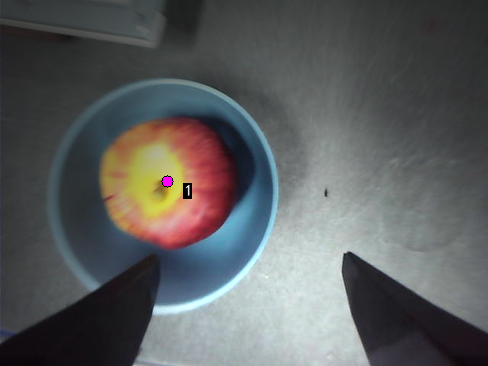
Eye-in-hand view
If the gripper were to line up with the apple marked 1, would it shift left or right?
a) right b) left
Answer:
b)
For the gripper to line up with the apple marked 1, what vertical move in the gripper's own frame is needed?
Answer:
10 mm up
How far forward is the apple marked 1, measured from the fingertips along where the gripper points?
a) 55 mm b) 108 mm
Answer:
a)
